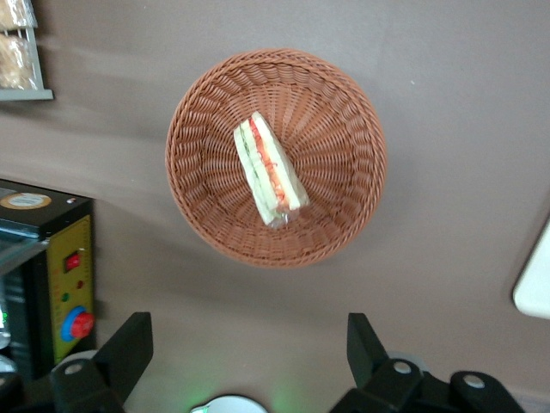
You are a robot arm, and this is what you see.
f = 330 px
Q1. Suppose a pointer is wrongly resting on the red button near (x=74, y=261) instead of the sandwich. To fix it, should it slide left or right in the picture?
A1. right

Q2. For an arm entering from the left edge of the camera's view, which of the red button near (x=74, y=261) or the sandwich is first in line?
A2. the red button

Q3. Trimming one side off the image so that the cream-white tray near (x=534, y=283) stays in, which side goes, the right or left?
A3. left

